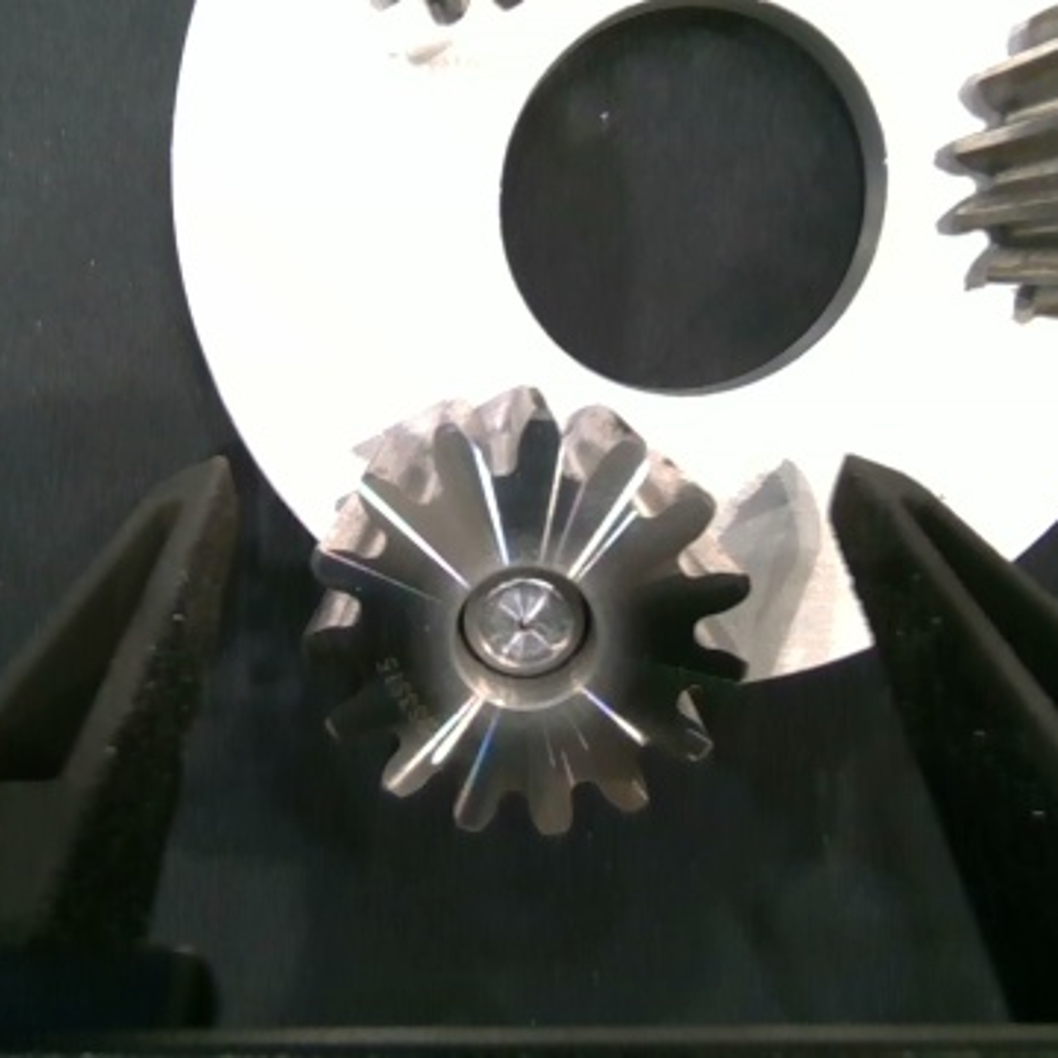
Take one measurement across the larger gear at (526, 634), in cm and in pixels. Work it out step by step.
Real size ≈ 4.5 cm
Endpoints: (516, 792), (543, 399)
Size in pixels = √((543 - 516)² + (792 - 399)²) = 394 px
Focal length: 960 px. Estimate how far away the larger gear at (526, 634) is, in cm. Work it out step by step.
Distance = focal length · real size / size in pixels = 960 · 4.5 / 394 = 11.0 cm
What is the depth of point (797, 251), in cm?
12.8
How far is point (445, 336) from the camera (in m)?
0.125
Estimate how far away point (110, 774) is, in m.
0.080
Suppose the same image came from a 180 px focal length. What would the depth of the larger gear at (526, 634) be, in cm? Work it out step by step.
Distance = focal length · real size / size in pixels = 180 · 4.5 / 394 = 2.1 cm
